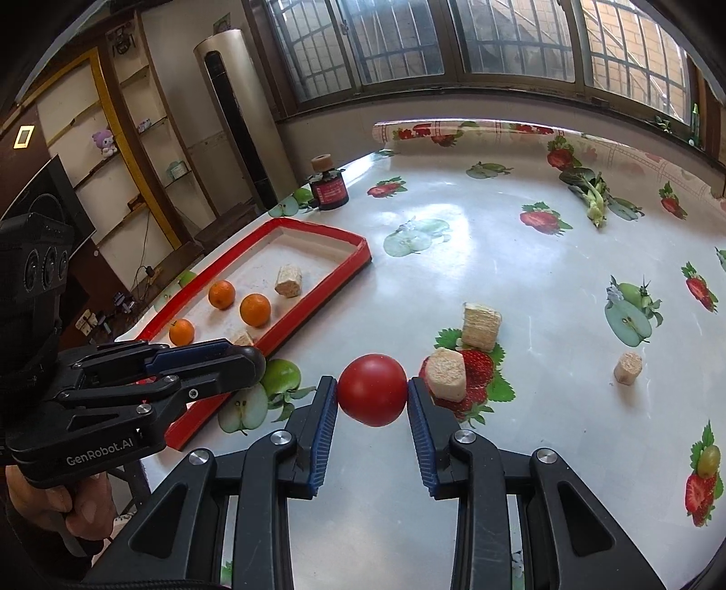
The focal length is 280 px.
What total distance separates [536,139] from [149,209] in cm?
222.4

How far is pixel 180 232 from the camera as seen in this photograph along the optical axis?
1.69 m

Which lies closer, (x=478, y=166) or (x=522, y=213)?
(x=522, y=213)

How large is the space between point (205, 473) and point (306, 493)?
3.0 centimetres

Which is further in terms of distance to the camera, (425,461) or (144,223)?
(144,223)

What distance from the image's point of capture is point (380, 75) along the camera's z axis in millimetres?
1280

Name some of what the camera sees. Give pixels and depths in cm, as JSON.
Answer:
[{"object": "red tomato", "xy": [372, 390], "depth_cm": 11.3}]

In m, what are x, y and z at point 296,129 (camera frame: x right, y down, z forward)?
(-0.552, -1.369, 1.713)

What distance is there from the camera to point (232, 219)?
4.771 feet

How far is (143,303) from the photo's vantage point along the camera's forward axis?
1352mm

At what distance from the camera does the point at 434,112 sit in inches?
44.43

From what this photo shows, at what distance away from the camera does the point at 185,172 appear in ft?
4.92

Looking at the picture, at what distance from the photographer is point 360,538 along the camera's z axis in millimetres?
135

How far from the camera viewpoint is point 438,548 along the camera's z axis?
4.76 inches

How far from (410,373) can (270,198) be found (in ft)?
6.68

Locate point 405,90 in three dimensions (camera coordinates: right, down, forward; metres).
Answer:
(0.190, -1.209, 1.155)

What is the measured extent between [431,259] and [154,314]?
414mm

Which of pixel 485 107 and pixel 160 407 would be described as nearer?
pixel 160 407
